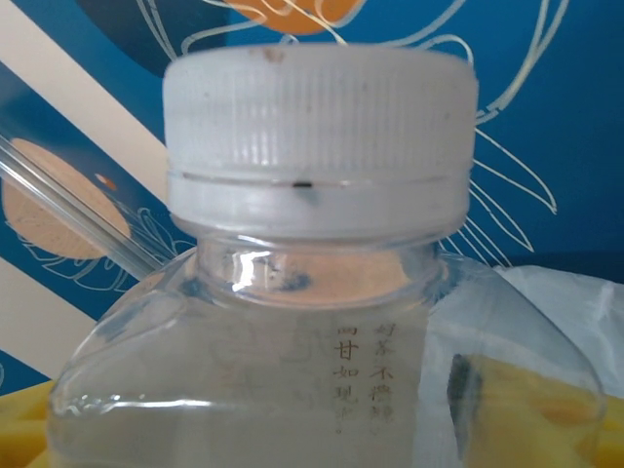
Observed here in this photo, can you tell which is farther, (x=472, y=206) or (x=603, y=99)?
(x=472, y=206)

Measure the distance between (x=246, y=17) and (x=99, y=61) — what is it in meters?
0.184

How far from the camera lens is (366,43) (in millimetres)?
201

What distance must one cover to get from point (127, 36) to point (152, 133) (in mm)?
108

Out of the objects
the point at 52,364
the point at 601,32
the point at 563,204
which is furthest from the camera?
the point at 52,364

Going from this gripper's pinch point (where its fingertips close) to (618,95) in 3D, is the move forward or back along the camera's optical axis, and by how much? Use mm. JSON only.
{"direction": "forward", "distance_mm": 69}

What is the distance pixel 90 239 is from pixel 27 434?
28.25 inches

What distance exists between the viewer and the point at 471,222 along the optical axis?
26.0 cm

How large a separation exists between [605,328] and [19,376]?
0.748 m

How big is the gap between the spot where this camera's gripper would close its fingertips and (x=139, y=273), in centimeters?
69.3

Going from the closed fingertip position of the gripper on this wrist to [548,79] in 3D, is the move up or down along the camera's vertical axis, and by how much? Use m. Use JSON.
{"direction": "up", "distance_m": 0.104}

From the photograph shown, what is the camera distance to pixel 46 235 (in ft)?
2.124

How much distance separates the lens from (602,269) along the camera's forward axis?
23.5 centimetres

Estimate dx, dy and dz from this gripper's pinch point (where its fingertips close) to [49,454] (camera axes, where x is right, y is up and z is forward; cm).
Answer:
(-3.9, 0.2, -3.9)

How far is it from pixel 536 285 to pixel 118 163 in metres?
0.465

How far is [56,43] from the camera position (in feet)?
1.131

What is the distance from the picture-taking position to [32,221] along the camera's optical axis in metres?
0.640

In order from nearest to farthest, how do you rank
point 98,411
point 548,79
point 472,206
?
1. point 98,411
2. point 548,79
3. point 472,206

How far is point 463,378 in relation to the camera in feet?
0.252

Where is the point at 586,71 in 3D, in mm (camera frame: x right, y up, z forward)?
(118, 69, 162)

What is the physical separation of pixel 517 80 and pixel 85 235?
71.0 centimetres

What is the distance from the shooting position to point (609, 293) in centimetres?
18.8

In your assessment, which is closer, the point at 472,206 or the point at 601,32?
the point at 601,32

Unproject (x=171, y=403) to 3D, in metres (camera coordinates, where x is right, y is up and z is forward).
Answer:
(-0.025, -0.030, 0.069)

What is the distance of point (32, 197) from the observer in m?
0.645

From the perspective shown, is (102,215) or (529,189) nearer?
(529,189)

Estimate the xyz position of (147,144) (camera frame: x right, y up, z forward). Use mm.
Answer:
(-174, 96, 408)
